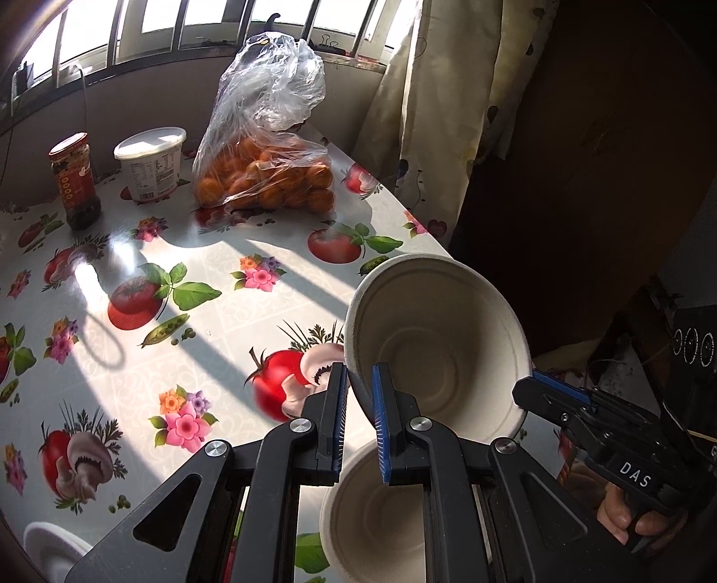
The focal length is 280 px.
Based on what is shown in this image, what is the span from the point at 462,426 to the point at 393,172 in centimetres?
66.2

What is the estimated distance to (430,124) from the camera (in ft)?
1.425

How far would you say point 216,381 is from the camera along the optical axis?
20.0 centimetres

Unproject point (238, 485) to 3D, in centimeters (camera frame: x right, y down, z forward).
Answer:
(-3.5, 5.4, 6.2)

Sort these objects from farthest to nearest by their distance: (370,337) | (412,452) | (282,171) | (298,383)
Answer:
(282,171) > (298,383) > (370,337) > (412,452)

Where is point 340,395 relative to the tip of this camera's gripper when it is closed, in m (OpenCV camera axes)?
(-0.006, 0.000, -0.034)

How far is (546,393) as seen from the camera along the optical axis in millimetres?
126

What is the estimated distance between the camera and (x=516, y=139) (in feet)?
2.274

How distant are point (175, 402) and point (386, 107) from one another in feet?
2.302

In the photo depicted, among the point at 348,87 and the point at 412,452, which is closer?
the point at 412,452

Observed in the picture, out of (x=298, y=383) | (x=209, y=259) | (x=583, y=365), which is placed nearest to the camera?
(x=298, y=383)

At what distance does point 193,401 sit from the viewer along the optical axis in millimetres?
183

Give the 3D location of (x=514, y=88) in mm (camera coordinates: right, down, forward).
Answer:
(486, -655, 551)

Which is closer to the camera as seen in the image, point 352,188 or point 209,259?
point 209,259

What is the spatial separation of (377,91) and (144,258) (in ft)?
2.043

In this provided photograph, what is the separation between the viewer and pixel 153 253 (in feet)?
0.838

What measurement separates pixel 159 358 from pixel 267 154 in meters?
0.287

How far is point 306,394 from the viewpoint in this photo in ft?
0.713

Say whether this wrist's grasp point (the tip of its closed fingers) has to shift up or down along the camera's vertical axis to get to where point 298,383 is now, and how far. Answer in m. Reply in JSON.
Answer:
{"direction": "down", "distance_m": 0.034}

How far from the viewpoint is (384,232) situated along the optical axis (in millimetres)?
384

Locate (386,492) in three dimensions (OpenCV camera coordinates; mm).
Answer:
(23, 144, 171)

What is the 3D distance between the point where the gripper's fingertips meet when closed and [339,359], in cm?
11.7

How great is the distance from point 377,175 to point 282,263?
49.8 cm

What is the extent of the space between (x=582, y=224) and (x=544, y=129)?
32.8cm

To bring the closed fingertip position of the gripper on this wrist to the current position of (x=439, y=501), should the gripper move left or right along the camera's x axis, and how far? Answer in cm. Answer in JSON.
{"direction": "right", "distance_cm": 2.0}

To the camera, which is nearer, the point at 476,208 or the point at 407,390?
the point at 407,390

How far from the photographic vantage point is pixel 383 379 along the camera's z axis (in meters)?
0.106
